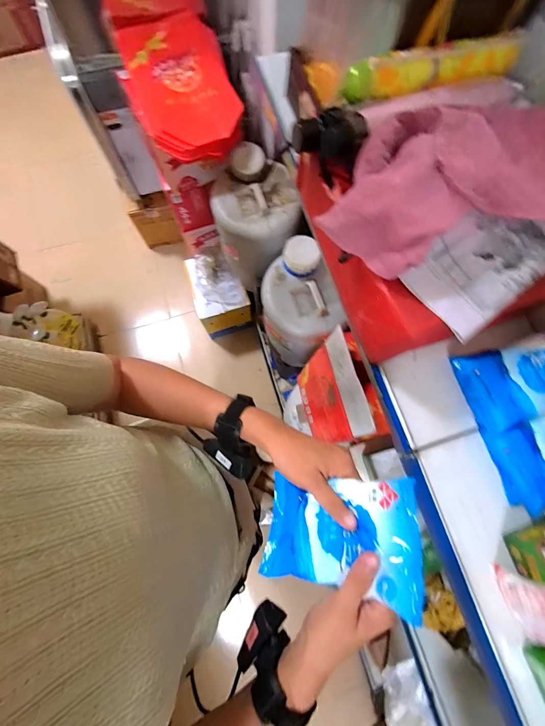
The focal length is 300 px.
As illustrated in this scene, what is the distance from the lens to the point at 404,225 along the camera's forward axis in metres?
0.326

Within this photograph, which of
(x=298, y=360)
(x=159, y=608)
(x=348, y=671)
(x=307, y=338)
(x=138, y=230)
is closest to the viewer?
(x=159, y=608)

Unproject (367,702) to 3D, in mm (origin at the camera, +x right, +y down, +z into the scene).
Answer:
(375, 1339, 1189)

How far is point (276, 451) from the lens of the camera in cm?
34.3

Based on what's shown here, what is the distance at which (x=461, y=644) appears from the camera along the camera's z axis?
2.205 feet

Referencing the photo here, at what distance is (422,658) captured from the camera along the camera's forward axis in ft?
2.815

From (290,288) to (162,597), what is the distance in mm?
702

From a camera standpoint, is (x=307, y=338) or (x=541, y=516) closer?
(x=541, y=516)

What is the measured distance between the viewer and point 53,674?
0.172 m

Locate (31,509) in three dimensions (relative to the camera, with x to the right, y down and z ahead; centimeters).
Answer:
(-15.0, 9.2, 18.9)

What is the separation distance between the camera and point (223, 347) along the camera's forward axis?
1.585m

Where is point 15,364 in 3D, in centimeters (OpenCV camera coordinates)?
(-21.1, 0.1, 24.8)

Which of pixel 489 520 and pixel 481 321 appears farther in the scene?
pixel 489 520

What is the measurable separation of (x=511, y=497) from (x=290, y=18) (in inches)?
48.30

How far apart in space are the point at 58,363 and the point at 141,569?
7.89 inches

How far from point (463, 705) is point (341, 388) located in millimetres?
883

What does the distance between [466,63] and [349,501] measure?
565 millimetres

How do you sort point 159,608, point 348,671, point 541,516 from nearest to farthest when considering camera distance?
point 159,608 → point 541,516 → point 348,671

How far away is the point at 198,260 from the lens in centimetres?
131.3

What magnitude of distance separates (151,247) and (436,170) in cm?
166.1

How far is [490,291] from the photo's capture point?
0.378 meters

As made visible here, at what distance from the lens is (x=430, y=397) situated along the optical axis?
50.9 centimetres

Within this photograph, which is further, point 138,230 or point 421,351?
point 138,230
